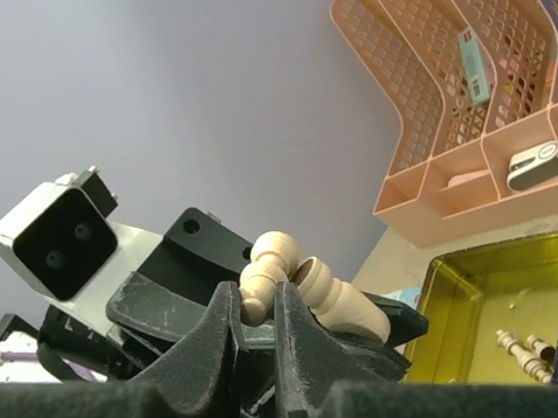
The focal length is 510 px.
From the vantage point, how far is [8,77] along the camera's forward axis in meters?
0.65

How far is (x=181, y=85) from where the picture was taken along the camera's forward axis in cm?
72.1

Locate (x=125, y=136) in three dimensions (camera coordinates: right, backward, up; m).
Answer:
(-0.212, -0.702, 0.100)

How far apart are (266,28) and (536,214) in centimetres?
44.4

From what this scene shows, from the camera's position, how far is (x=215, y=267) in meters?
0.22

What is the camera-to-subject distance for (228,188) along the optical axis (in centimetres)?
75.9

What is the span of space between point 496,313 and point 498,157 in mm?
178

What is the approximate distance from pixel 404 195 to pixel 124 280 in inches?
21.06

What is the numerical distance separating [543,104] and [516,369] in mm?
359

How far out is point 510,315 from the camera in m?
0.52

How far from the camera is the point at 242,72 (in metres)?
0.75

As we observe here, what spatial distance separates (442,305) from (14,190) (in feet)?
1.83

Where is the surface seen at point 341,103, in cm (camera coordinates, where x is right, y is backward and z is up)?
(9.5, -80.2, 16.3)

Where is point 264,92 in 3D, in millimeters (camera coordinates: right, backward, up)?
(-21, -762, 170)

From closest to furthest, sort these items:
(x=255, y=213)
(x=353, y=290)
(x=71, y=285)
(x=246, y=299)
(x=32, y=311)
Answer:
(x=246, y=299)
(x=353, y=290)
(x=71, y=285)
(x=32, y=311)
(x=255, y=213)

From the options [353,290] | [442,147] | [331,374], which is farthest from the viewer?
[442,147]

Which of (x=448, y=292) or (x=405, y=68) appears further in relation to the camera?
(x=405, y=68)

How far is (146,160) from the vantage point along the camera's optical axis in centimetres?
71.5

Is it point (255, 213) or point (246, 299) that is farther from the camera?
point (255, 213)

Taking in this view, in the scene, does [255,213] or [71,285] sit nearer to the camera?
[71,285]

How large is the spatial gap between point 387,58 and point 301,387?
77.7 centimetres

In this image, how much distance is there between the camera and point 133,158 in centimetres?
70.9

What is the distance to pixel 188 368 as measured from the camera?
0.267ft
